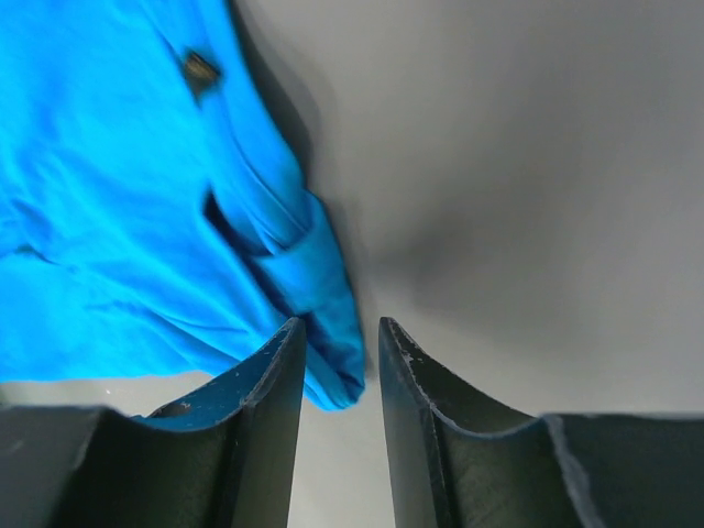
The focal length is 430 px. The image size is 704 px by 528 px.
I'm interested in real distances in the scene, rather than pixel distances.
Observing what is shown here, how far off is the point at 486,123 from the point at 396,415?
0.080 metres

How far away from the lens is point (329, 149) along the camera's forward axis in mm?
147

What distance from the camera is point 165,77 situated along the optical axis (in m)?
0.164

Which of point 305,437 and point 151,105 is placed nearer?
point 151,105

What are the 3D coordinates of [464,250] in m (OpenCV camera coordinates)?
(0.035, -0.005, 0.136)

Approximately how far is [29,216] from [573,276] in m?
0.287

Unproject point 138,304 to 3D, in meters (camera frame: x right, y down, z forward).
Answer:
(-0.116, 0.020, 0.232)

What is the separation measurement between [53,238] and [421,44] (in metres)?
0.242

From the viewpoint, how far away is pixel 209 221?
169 millimetres

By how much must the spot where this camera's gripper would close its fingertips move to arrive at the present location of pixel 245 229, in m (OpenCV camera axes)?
(-0.034, -0.034, 0.005)

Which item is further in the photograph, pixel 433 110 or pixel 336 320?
pixel 336 320

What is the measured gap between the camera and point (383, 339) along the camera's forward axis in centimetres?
13.3

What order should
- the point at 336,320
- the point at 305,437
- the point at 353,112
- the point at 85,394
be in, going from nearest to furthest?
the point at 353,112, the point at 336,320, the point at 305,437, the point at 85,394

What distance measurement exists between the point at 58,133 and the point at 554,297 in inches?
9.16

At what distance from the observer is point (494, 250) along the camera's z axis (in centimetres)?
13.0

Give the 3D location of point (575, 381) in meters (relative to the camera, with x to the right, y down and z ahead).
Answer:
(0.070, 0.035, 0.133)

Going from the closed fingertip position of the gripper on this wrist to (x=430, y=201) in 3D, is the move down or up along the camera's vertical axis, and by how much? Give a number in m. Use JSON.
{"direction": "up", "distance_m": 0.041}

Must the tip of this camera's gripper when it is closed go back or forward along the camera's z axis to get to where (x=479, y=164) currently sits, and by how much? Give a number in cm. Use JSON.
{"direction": "back", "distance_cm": 2.6}

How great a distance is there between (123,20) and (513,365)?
19.2 cm

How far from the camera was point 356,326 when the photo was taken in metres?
0.166

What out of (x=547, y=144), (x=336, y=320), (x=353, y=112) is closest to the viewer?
(x=547, y=144)

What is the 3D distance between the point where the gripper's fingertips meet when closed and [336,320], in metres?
0.011

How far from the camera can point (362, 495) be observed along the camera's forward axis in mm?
216

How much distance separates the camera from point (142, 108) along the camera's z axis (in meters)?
0.178

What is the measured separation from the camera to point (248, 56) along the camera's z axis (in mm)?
149

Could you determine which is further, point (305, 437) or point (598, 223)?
point (305, 437)

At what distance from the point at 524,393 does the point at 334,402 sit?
0.227ft
